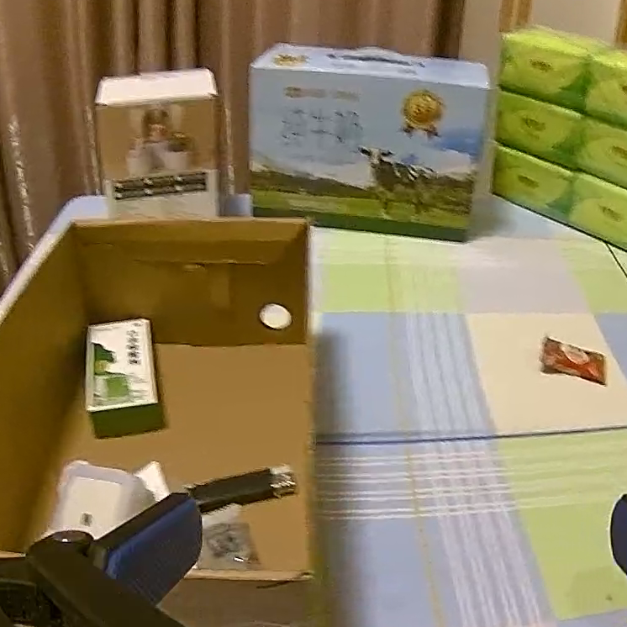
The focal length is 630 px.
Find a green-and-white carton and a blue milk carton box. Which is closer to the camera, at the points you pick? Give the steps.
Green-and-white carton: pixel (120, 377), depth ~ 46.9 cm
Blue milk carton box: pixel (370, 144), depth ~ 70.0 cm
Depths: 46.9 < 70.0
Answer: green-and-white carton
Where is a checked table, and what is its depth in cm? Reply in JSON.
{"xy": [508, 485], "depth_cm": 46.9}
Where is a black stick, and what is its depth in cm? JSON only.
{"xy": [244, 484], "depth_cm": 42.9}
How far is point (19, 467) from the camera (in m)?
0.374
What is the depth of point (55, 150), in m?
1.471
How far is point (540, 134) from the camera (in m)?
0.798
